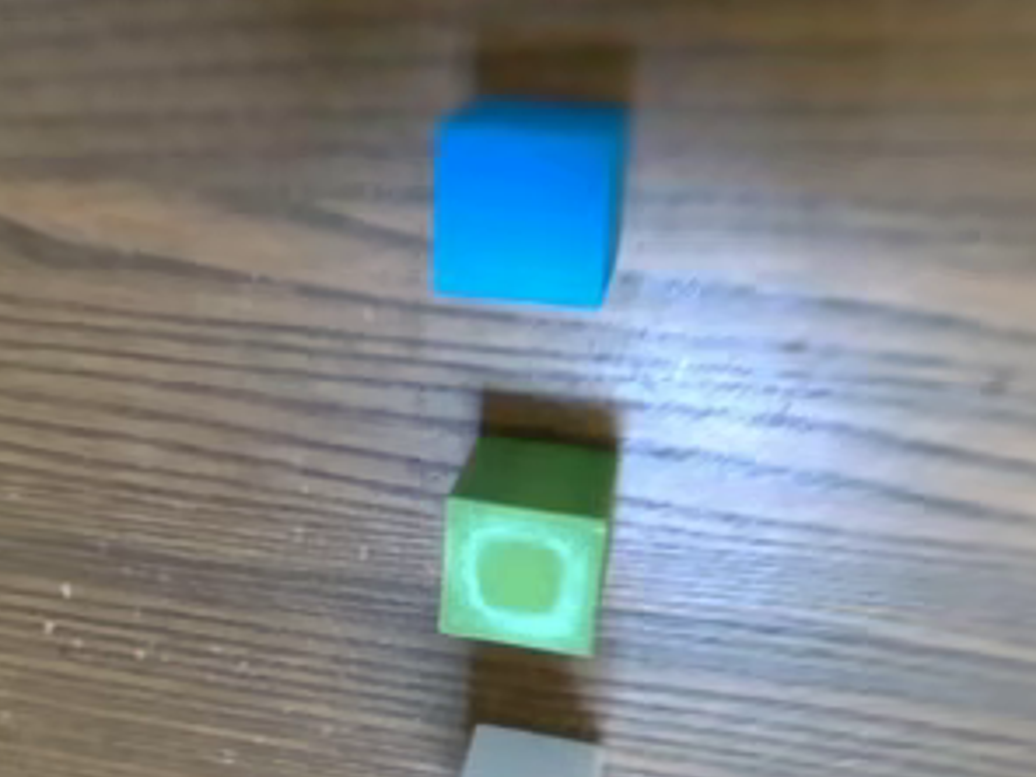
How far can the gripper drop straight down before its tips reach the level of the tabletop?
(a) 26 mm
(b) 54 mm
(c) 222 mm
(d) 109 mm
d
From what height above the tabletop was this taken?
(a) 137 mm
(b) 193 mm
b
